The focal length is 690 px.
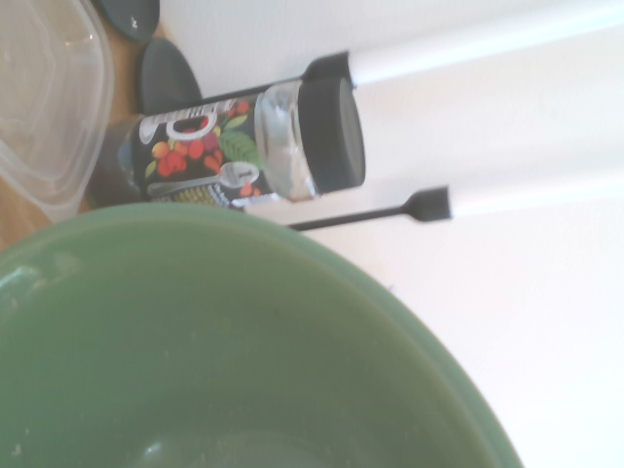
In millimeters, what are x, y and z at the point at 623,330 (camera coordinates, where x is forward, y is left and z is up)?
(658, -294, -91)

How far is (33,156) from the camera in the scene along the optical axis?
0.358 m

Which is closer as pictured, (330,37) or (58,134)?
(58,134)

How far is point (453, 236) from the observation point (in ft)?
2.164

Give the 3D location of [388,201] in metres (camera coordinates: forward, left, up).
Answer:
(0.652, -0.072, 0.031)

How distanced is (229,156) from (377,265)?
326 millimetres

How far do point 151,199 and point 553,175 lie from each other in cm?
35.5

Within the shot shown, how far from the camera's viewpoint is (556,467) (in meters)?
0.746

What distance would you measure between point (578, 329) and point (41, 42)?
535mm

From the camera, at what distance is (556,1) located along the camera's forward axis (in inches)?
21.17

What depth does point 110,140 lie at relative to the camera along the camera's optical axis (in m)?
0.414

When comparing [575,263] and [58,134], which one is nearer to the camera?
[58,134]

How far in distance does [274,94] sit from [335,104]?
3.8cm

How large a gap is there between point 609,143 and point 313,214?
10.63 inches

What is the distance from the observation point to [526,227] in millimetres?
639

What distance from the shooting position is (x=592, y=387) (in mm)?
693

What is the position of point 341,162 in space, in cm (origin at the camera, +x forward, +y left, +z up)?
(38.5, -1.7, 4.0)

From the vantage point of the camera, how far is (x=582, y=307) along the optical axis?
2.163ft

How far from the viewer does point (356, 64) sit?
553mm

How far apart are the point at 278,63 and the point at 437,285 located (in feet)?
0.865

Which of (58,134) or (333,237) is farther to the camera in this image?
(333,237)
